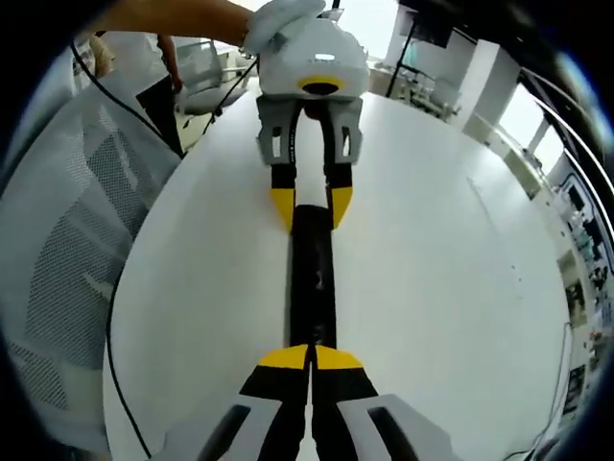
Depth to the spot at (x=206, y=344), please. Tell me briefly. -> Measured from the camera, the spot at (x=206, y=344) is 14.2 cm away.
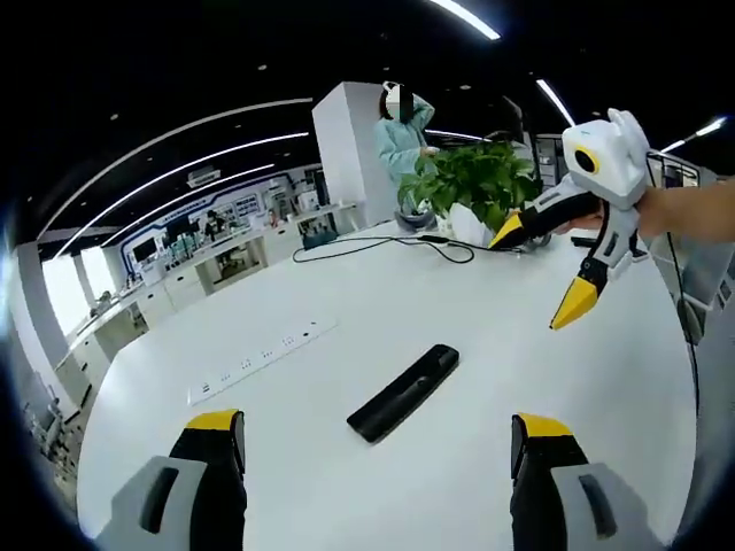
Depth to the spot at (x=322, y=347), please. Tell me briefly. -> Measured from the camera, the spot at (x=322, y=347) is 35.4 cm away.
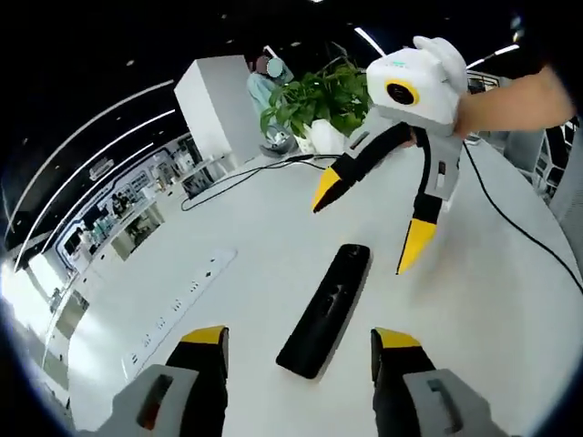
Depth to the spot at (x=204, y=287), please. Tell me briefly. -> Measured from the camera, the spot at (x=204, y=287) is 25.2 cm away.
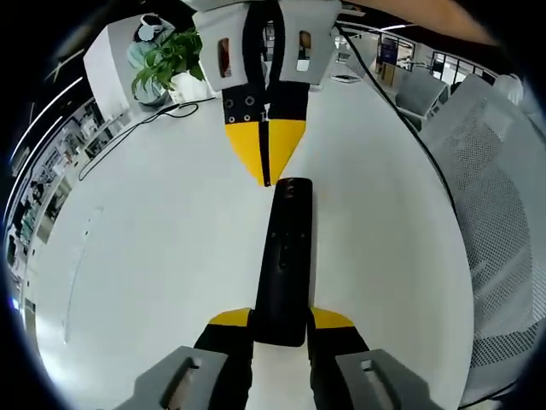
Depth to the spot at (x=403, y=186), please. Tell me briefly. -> Measured from the camera, the spot at (x=403, y=186) is 18.7 cm away.
